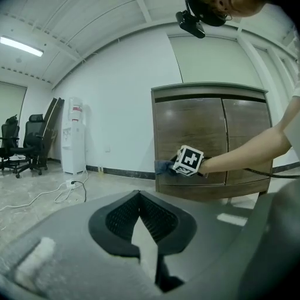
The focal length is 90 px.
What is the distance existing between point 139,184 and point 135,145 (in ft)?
1.555

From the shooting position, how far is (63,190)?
0.566 metres

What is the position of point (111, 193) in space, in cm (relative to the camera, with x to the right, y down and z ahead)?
(-33.6, 39.4, 68.9)

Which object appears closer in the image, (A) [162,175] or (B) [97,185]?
(A) [162,175]

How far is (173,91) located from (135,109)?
0.725 m

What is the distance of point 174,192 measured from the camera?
1.498 feet

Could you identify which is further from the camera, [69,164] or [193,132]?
[69,164]

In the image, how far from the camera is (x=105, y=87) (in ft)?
3.668

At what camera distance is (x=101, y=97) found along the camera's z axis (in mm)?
1146

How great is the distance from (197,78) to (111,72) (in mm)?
1347

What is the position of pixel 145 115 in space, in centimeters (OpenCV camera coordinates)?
(-5.4, -41.4, 101.9)

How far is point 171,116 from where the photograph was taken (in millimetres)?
434

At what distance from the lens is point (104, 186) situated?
0.806 meters

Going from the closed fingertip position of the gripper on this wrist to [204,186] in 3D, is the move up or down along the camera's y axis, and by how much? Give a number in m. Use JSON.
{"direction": "down", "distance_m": 0.137}

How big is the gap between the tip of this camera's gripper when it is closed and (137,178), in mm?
1032

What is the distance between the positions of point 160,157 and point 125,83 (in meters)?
1.213

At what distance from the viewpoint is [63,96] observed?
1.436 meters

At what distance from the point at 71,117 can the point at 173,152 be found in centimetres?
154.4

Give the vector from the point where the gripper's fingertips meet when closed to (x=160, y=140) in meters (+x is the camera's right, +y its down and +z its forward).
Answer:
(0.062, -0.097, 0.344)

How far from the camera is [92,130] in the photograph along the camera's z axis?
121.5 cm

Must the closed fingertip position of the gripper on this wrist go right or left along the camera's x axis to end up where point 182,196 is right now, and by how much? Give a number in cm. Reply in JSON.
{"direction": "right", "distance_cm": 18.7}

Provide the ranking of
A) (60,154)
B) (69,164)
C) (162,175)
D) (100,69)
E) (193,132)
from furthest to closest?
(60,154) > (100,69) > (69,164) > (162,175) > (193,132)

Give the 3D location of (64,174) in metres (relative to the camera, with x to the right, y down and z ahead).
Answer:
(-1.256, 0.393, 0.934)

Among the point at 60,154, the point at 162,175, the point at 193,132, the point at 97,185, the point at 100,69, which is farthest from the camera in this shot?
the point at 60,154

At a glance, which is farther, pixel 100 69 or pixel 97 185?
pixel 100 69

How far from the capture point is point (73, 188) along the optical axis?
2.093ft

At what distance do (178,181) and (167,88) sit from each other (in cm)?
50.2
